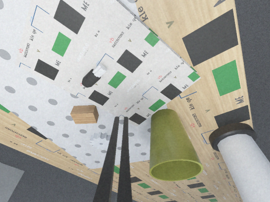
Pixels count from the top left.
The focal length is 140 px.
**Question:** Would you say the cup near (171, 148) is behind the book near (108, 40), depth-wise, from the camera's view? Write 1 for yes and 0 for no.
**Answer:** 1

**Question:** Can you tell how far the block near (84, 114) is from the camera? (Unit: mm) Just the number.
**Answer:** 246

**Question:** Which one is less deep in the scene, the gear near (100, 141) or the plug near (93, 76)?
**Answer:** plug

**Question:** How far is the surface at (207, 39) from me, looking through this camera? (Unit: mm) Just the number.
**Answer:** 184

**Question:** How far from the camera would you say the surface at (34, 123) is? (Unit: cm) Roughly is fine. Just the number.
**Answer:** 30

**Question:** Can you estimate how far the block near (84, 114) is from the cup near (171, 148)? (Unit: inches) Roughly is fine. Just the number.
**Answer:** 6

